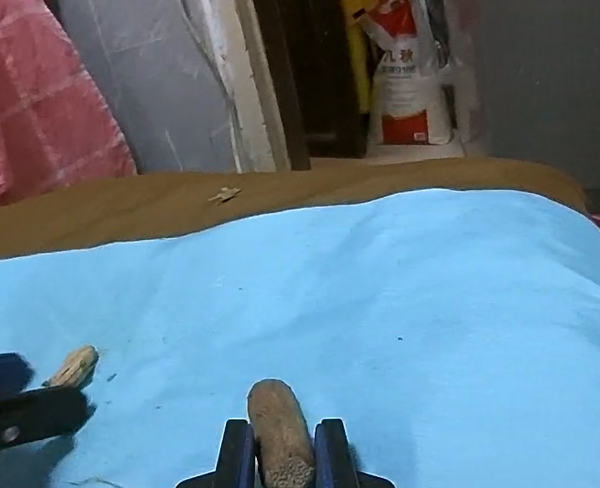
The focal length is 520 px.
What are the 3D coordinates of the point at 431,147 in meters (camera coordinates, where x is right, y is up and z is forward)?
(0.396, 0.295, 1.506)

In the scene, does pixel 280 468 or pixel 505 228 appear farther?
pixel 505 228

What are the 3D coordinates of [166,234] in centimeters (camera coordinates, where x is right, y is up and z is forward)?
(-6.5, 0.5, 24.9)

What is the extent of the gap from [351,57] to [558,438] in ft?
4.877

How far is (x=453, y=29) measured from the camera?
3.975ft

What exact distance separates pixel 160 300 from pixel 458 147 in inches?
55.38

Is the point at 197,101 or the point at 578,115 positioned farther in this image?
the point at 578,115

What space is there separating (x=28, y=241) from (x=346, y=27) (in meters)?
1.334

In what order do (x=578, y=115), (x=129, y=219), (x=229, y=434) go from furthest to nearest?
(x=578, y=115) → (x=129, y=219) → (x=229, y=434)

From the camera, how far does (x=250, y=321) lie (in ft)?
0.617

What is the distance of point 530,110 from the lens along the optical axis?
957 mm

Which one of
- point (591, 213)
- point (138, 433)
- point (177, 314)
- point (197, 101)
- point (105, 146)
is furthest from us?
point (591, 213)

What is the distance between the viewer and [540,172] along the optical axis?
222 mm

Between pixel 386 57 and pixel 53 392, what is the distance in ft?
4.817

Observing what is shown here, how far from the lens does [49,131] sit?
57.1cm

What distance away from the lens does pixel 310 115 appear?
1502 mm

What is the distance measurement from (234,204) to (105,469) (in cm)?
14.7

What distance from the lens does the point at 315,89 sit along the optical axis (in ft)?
4.783

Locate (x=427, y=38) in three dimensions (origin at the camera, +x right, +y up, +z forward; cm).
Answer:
(37.7, 61.6, 141.2)

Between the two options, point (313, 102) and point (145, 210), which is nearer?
point (145, 210)

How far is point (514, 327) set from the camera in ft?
0.424

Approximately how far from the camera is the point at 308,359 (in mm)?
156

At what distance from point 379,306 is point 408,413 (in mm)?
46
